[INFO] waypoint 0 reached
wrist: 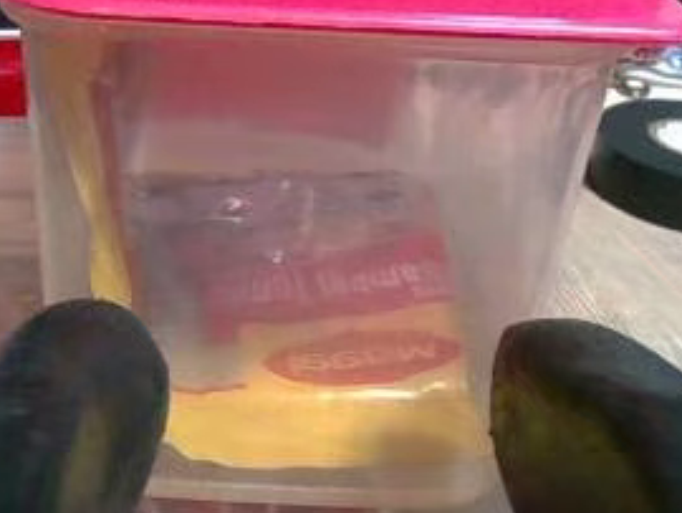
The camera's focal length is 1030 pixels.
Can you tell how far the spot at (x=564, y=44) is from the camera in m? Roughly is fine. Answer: 0.11
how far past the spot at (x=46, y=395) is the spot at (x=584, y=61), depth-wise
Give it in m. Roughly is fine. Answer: 0.04
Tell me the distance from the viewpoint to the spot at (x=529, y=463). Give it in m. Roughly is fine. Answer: 0.10
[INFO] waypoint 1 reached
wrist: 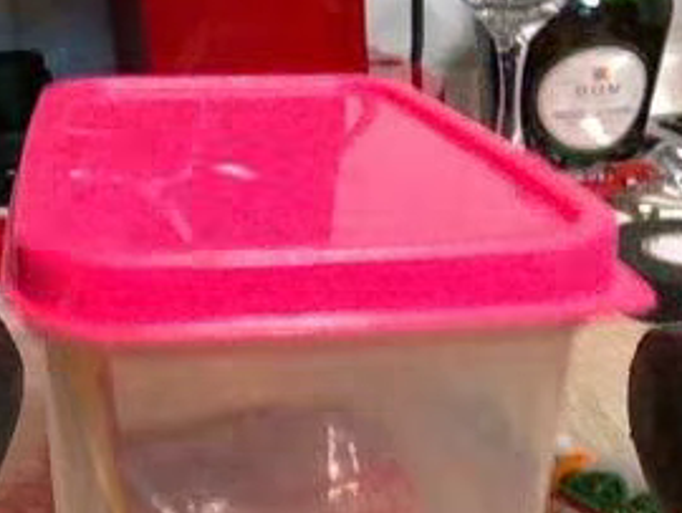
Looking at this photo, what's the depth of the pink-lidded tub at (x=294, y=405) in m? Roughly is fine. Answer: 0.11
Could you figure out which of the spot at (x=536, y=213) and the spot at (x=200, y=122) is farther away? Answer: spot at (x=200, y=122)
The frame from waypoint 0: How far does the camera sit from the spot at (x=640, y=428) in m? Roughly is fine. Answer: 0.08
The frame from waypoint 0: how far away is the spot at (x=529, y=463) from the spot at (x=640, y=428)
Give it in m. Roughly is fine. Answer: 0.02
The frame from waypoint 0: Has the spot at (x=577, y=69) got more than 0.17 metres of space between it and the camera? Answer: Nope
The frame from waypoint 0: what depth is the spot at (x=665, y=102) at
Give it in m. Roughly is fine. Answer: 0.38
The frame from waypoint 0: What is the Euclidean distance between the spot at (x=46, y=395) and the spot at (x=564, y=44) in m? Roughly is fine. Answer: 0.06
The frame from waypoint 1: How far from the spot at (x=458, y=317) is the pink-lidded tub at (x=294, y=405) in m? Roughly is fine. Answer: 0.02
